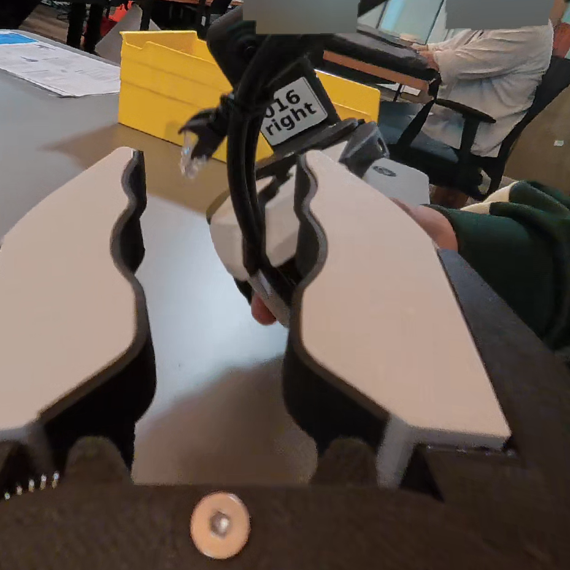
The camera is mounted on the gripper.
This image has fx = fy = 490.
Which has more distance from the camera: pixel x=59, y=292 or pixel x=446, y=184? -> Farther: pixel x=446, y=184
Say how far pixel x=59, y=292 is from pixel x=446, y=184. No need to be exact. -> I'd say 2.29 metres.
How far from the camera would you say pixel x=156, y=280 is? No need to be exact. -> Maybe 0.31 metres.
